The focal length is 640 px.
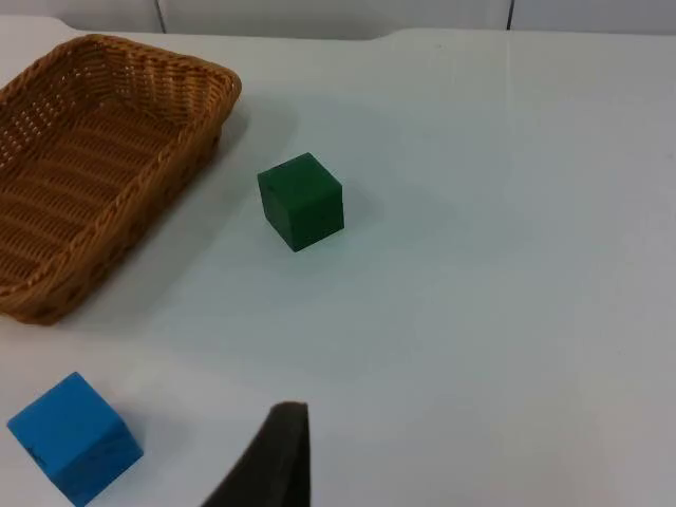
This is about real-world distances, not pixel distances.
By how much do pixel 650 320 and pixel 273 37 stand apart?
1.611 feet

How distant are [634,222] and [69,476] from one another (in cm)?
44.9

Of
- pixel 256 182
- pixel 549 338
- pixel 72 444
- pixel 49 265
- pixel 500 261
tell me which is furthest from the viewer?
pixel 256 182

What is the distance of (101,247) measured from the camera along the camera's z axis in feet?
1.525

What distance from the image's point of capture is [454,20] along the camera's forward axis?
2.338ft

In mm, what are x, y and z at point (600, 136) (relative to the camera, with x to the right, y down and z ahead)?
(241, -124, 593)

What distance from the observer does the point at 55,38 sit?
736 mm

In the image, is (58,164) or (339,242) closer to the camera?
(339,242)

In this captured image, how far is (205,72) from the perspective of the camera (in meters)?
0.577

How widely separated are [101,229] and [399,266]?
0.724ft

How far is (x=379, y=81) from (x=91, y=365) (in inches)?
15.60

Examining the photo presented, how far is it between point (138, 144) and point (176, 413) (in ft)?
0.916

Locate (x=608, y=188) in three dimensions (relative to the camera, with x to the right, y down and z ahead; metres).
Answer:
(0.230, -0.071, 0.550)

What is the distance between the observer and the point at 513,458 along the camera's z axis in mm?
401

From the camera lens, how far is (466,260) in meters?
0.505

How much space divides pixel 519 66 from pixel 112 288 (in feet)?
1.502

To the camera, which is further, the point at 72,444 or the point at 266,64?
the point at 266,64

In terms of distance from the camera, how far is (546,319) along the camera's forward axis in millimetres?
466

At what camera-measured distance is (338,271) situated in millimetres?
502

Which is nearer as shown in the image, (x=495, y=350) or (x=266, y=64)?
(x=495, y=350)

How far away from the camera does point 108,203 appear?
0.544 metres

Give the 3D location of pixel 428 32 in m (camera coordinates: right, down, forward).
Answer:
(0.101, -0.266, 0.717)

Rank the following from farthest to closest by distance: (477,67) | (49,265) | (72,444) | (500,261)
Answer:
(477,67)
(500,261)
(49,265)
(72,444)
